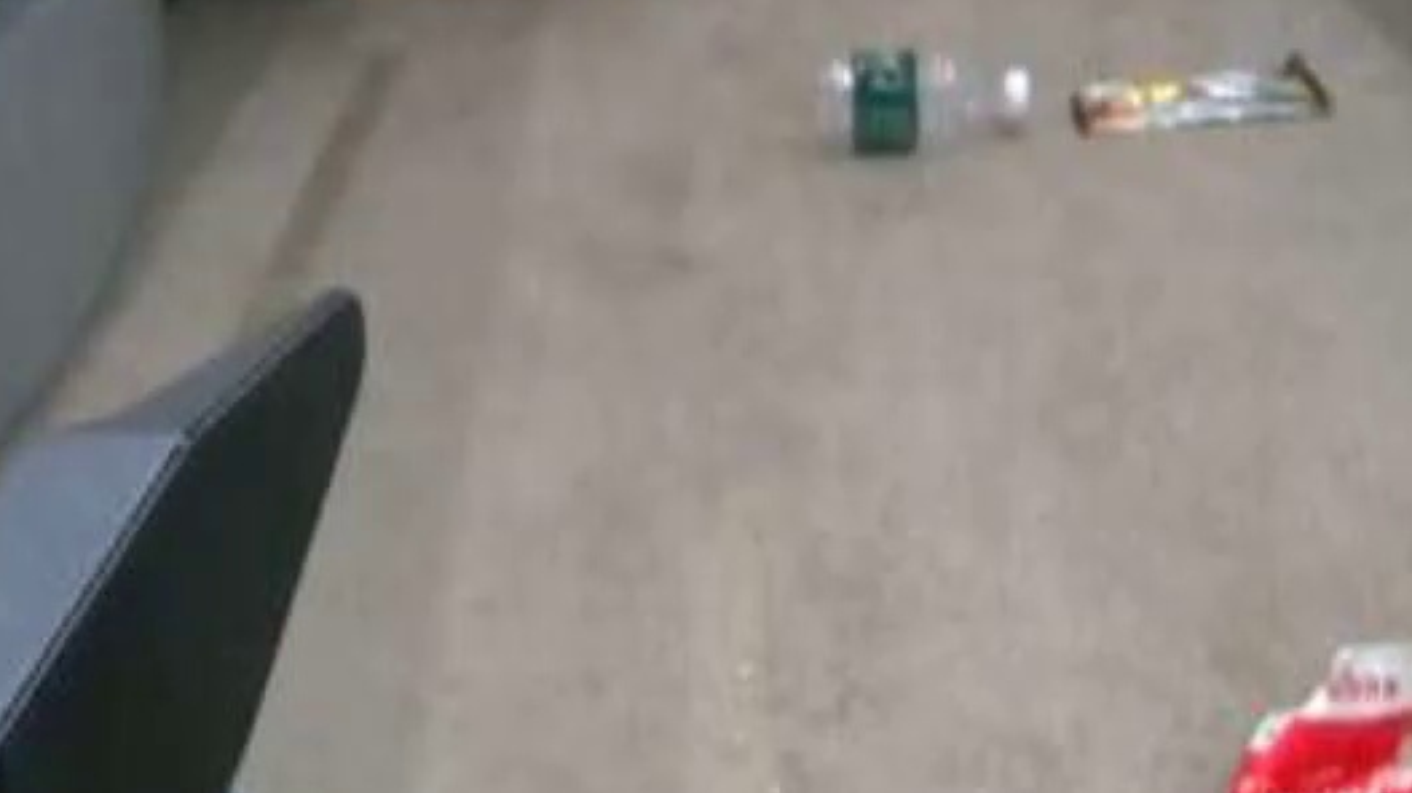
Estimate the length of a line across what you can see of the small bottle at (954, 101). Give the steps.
Real size ≈ 17.2 cm
Edges: (821, 101), (1030, 101)
Size in pixels = 1030 - 821 = 209 px
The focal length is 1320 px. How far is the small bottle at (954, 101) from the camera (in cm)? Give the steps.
Distance from the camera = focal length * real size / size in pixels = 1320 * 17.2 / 209 = 108.6 cm
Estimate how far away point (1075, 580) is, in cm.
69.3
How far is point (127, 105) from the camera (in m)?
1.092
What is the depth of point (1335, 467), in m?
0.743
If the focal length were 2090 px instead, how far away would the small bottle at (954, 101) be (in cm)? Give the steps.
Distance from the camera = focal length * real size / size in pixels = 2090 * 17.2 / 209 = 172.0 cm
